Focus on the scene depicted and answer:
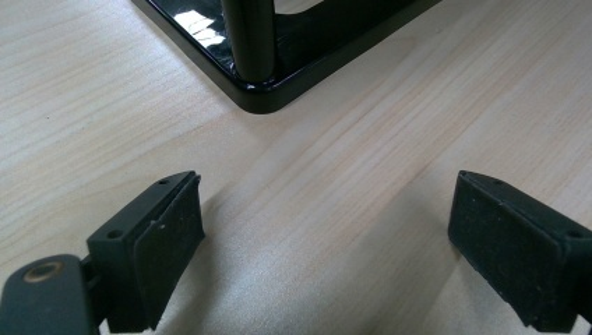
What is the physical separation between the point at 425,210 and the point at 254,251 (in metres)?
0.06

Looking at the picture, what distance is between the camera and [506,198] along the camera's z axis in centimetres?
7.1

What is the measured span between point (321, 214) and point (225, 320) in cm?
4.4

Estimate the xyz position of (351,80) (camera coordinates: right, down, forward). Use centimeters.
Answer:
(2.4, -3.8, 13.3)

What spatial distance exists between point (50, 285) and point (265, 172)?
0.231 feet

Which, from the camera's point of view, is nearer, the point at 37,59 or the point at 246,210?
the point at 246,210

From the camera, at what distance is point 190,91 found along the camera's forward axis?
12.9cm

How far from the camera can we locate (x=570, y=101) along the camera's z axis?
0.13m

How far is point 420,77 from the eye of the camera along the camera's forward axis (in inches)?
5.28

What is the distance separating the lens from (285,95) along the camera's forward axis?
0.12 m

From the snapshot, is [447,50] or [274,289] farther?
[447,50]

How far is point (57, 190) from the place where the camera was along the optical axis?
108 millimetres

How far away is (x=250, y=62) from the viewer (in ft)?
0.35

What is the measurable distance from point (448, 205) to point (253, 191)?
69 mm

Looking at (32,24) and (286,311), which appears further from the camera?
(32,24)

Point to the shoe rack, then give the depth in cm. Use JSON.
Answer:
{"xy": [261, 94], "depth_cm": 11.5}

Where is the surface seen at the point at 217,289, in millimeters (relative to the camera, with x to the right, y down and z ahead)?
(-25, 38, 93)

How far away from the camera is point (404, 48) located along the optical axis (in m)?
0.14
